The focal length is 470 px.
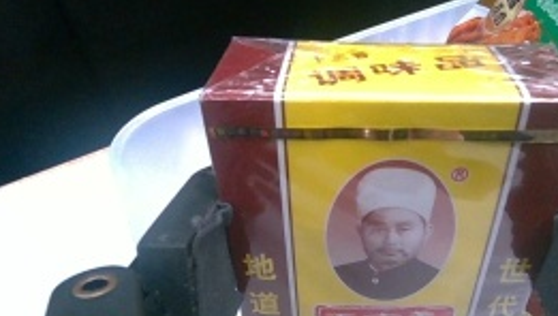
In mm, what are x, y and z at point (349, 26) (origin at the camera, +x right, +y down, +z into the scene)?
(201, -368, 1294)

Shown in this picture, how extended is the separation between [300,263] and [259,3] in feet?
3.726

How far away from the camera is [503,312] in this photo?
85 mm

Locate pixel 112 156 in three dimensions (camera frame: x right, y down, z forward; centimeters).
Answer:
(-5.4, 0.0, 16.2)

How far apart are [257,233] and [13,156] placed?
1.167m

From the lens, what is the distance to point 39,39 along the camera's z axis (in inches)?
39.15

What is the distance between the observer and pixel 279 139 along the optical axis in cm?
7.4

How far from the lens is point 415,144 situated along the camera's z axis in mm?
71

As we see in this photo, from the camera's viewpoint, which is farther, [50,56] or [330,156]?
[50,56]

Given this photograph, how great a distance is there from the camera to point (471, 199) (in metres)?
0.075

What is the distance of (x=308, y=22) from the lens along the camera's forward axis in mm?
1237

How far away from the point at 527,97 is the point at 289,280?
53mm

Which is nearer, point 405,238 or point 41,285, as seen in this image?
point 405,238

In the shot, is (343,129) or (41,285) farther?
(41,285)

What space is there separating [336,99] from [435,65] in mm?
21

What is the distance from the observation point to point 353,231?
0.266 feet

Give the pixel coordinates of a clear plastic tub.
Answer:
[152,139]

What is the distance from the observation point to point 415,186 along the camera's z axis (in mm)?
75
